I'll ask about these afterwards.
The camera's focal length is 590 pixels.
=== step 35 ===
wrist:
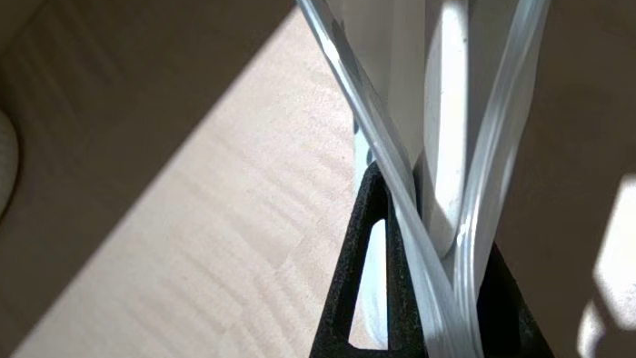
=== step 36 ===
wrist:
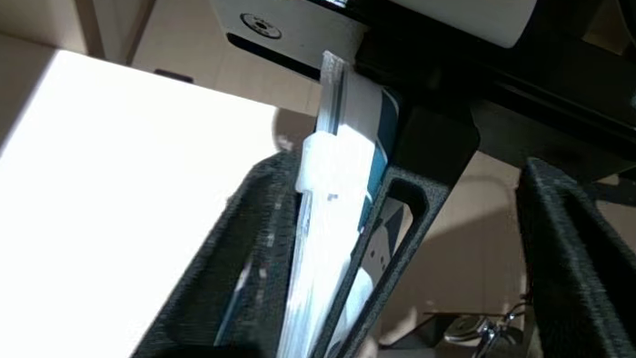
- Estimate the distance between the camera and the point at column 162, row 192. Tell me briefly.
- Somewhere near 311 millimetres.
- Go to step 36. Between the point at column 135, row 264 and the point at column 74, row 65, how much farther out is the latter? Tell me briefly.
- 49 millimetres more distance.
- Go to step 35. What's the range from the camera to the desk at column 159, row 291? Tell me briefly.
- It's 253 millimetres away.
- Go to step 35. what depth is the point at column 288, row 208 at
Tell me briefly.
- Roughly 238 millimetres from the viewpoint.
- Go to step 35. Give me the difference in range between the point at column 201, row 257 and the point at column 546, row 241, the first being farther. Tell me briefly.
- I'd say 55 millimetres.
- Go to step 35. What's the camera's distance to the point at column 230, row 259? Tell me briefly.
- Its depth is about 242 millimetres.
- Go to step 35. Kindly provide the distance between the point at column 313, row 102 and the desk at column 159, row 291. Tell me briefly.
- Close to 102 millimetres.
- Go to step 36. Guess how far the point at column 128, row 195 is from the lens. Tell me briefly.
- About 308 millimetres from the camera.
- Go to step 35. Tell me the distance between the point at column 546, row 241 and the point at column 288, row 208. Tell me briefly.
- approx 99 millimetres
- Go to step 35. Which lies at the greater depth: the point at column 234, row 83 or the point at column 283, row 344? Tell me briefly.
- The point at column 234, row 83 lies farther out.
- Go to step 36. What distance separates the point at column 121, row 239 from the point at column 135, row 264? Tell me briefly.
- It's about 15 millimetres.
